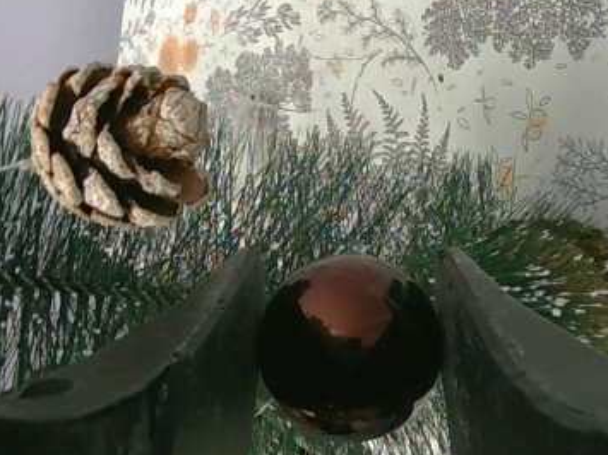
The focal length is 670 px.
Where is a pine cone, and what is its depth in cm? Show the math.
Location: (117, 130)
Endpoints: (33, 148), (204, 141)
Size in pixels = √((204 − 33)² + (148 − 141)²) = 171 px
Physical size ≈ 3.6 cm
Distance = focal length × physical size ÷ size in pixels = 670 × 3.6 ÷ 171 = 14.1 cm
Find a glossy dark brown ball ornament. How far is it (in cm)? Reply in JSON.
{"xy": [350, 336], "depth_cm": 11.7}
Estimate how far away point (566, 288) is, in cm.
23.6
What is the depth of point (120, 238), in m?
0.202
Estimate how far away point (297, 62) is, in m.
0.498
